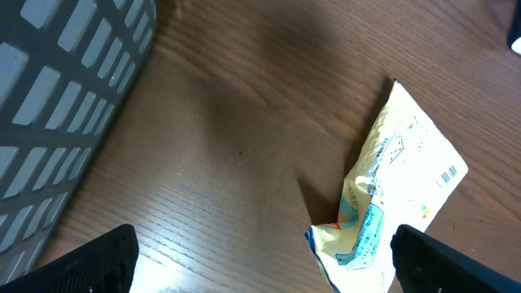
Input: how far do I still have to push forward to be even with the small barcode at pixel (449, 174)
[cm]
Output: 15.6 centimetres
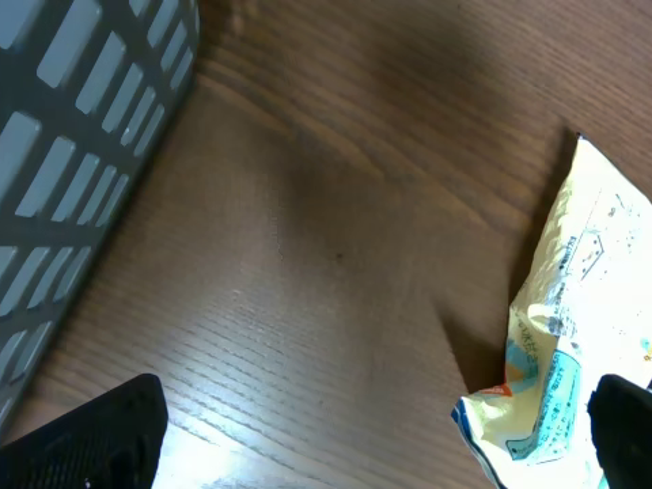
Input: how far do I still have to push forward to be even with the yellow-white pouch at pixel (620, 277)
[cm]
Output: 14.4 centimetres
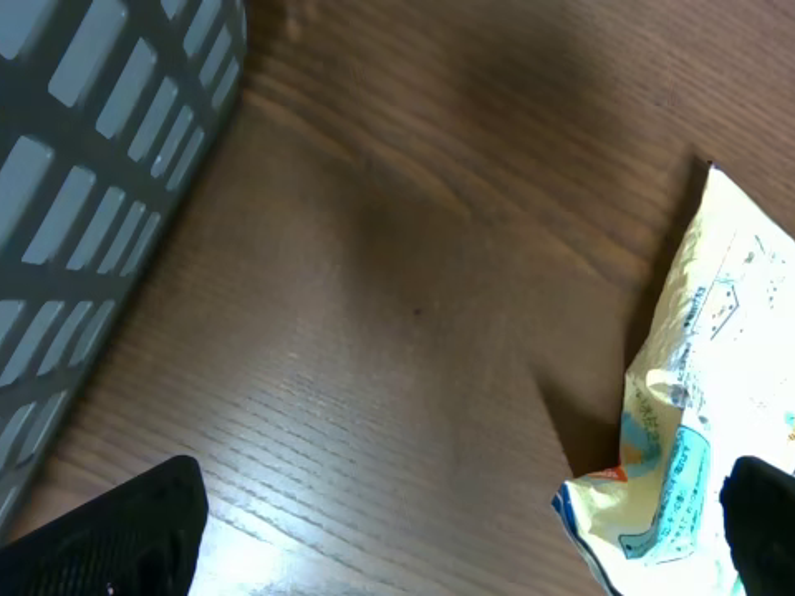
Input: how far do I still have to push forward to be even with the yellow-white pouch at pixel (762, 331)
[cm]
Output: 14.5 centimetres
